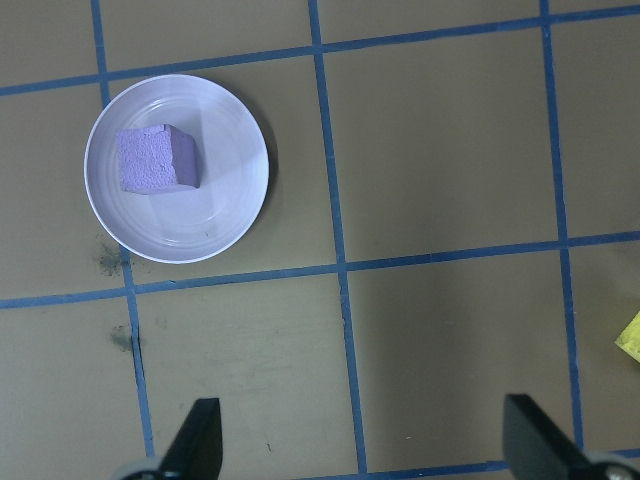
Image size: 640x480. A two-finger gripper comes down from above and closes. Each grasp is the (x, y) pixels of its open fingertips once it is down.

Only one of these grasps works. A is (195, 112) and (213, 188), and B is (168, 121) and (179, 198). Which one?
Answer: B

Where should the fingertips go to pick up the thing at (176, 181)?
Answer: [[147, 125], [173, 198]]

